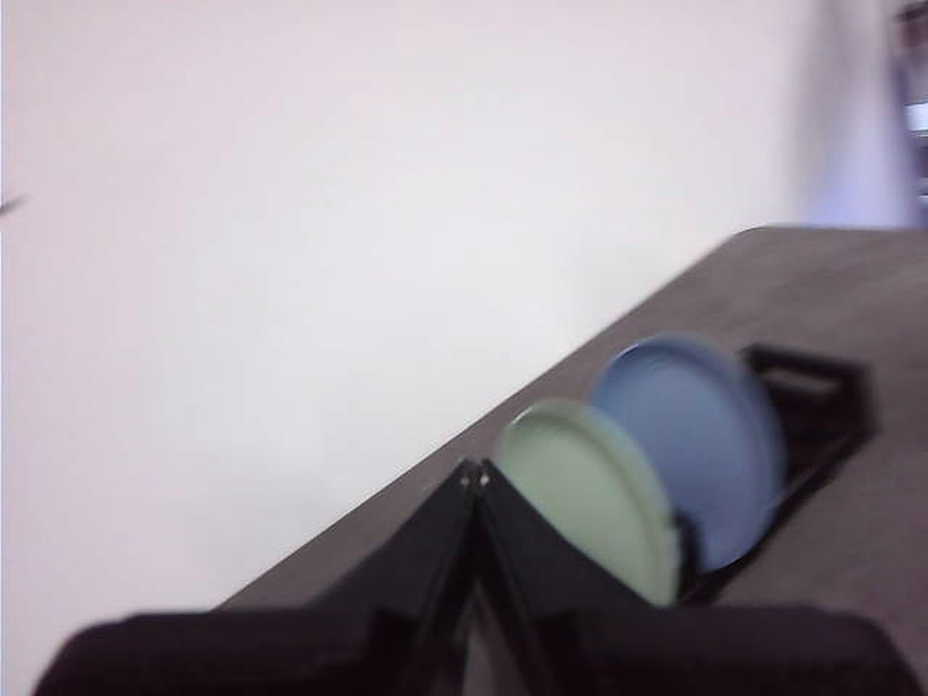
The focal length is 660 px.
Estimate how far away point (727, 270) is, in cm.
103.5
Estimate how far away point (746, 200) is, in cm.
116.4
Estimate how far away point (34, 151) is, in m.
0.60
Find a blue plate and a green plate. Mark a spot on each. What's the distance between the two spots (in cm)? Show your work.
Blue plate: pixel (693, 409), depth ≈ 54.0 cm
Green plate: pixel (574, 464), depth ≈ 50.7 cm
Offset across the image ≈ 11.0 cm
Depth offset = 54.0 - 50.7 = 3.3 cm
Straight-line distance = √(offset across the image² + depth offset²) = √(11.0² + 3.3²) = 11.5 cm
